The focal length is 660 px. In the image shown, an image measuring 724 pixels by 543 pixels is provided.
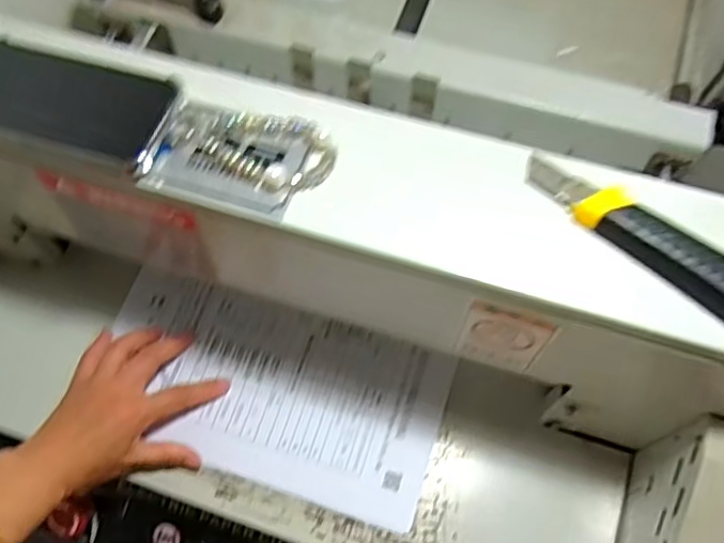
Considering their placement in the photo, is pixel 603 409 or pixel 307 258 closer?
pixel 603 409

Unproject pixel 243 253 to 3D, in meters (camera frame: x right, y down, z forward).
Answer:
(-0.112, -0.014, 0.615)

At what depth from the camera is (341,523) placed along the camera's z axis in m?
0.502

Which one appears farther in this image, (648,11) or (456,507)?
(648,11)

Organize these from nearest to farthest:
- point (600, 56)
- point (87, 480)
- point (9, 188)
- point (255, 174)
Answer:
point (255, 174) < point (87, 480) < point (9, 188) < point (600, 56)

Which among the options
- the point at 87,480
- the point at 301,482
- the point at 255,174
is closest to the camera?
the point at 255,174

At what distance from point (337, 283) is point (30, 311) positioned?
0.290m

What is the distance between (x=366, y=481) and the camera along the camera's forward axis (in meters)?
0.516

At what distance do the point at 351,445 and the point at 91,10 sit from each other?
1.655 feet

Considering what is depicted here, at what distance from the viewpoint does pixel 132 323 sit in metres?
0.579

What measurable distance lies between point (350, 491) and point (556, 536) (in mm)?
163

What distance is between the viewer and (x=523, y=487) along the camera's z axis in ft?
1.701

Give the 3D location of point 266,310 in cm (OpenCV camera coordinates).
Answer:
(-8.7, 3.7, 58.7)

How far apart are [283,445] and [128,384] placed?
0.134m

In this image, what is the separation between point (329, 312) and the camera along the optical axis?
58.6 centimetres

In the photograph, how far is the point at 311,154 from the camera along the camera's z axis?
1.409 feet

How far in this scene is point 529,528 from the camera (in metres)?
0.507

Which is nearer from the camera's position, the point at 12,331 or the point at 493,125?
the point at 12,331

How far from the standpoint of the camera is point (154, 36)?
2.239 ft

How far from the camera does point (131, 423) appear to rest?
0.486m

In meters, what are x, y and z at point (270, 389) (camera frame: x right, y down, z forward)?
(-0.080, 0.102, 0.553)

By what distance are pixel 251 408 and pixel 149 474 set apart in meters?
0.099

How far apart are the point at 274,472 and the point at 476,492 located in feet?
0.532
